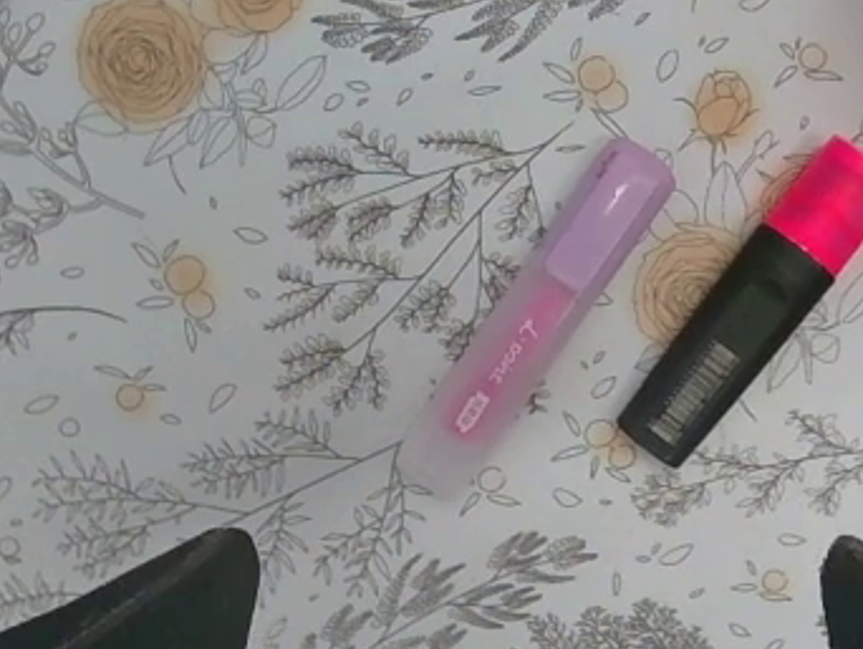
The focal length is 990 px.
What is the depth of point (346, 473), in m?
0.311
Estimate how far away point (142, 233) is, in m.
0.303
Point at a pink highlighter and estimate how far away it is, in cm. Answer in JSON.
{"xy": [596, 228], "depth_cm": 28.6}
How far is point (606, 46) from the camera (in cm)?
29.1
